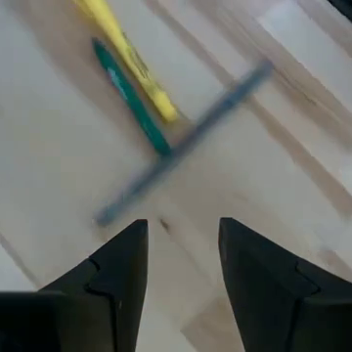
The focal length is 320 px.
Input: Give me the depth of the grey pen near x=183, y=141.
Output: 19.9 centimeters
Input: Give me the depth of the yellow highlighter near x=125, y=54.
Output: 19.9 centimeters
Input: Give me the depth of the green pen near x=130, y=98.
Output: 19.7 centimeters
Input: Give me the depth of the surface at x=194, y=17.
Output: 22.2 centimeters
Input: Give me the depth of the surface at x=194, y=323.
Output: 17.6 centimeters
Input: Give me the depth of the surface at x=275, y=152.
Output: 20.6 centimeters
